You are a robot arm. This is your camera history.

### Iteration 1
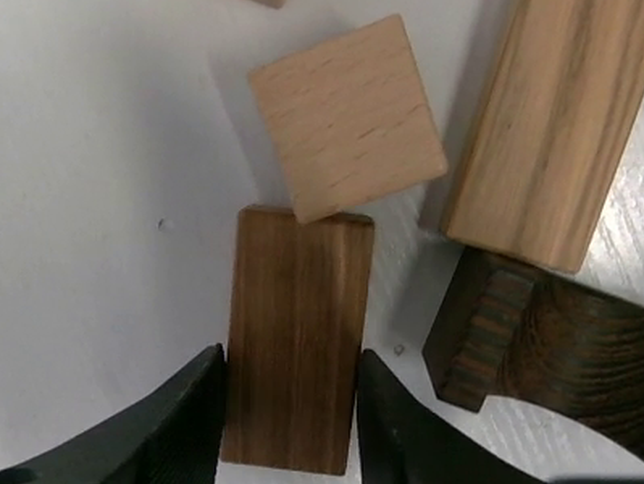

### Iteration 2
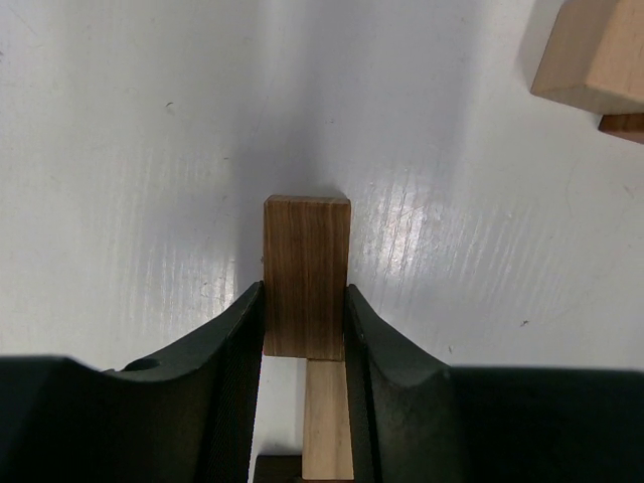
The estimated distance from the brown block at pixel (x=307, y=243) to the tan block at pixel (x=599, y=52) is 10 centimeters.
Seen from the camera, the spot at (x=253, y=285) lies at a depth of 14 centimeters.

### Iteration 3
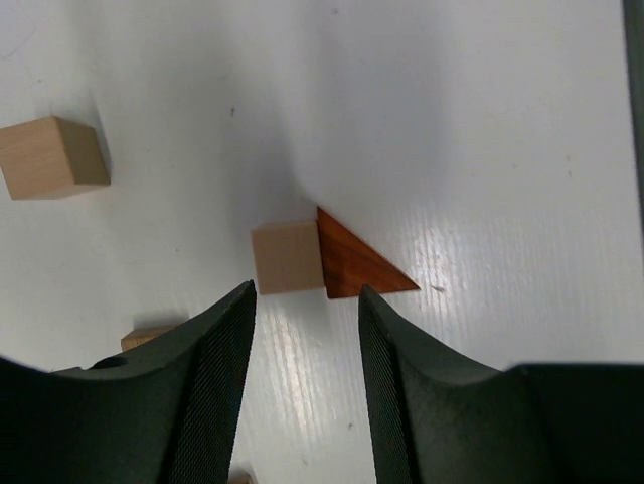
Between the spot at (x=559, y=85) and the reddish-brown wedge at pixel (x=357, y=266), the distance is 13 centimeters.
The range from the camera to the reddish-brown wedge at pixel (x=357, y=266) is 18 centimeters.
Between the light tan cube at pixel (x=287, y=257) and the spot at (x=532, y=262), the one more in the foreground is the light tan cube at pixel (x=287, y=257).

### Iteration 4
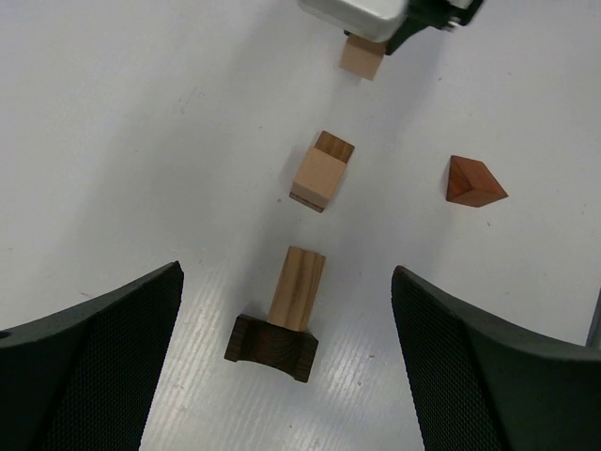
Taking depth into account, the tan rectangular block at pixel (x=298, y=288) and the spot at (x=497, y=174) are 20 centimeters apart.

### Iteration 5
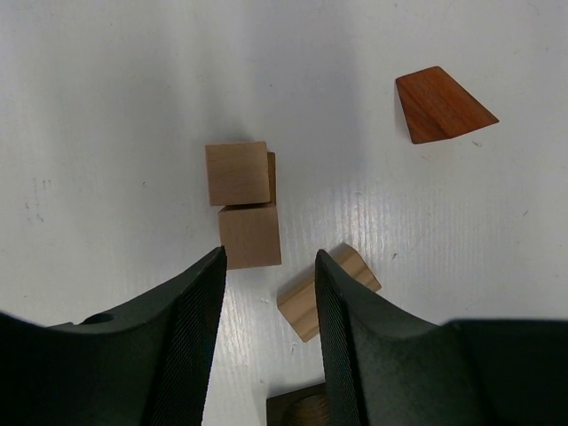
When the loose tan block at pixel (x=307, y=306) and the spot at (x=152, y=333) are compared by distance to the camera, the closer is the spot at (x=152, y=333).
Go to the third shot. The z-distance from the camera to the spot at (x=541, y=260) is 20 centimeters.
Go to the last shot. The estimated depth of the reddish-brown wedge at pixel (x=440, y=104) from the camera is 19 centimeters.

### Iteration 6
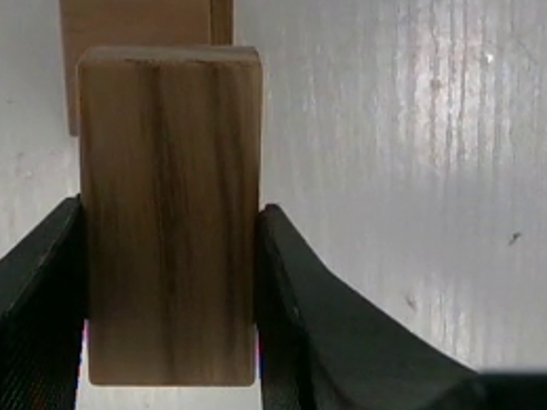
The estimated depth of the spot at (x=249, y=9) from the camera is 20 centimeters.
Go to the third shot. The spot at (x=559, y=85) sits 19 centimeters from the camera.
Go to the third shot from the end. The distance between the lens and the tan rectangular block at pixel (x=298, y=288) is 27 centimeters.
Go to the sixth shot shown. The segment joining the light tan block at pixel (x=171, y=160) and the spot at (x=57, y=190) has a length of 9 centimeters.
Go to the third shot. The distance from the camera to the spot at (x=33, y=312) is 21 centimeters.
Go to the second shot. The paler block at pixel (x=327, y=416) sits 16 centimeters from the camera.
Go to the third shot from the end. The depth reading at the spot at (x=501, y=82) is 33 centimeters.
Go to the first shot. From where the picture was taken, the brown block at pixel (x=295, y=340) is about 14 centimeters away.
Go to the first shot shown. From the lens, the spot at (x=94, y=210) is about 15 centimeters away.
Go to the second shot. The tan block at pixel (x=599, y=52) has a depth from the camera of 11 centimeters.
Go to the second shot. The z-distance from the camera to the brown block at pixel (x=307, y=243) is 14 centimeters.
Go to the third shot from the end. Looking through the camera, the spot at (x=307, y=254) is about 28 centimeters away.
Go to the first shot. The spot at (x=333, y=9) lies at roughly 14 centimeters from the camera.
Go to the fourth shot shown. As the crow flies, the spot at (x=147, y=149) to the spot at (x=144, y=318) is 22 centimeters.
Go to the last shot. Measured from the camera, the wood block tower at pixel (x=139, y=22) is 16 centimeters away.
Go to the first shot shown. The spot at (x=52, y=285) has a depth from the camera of 15 centimeters.
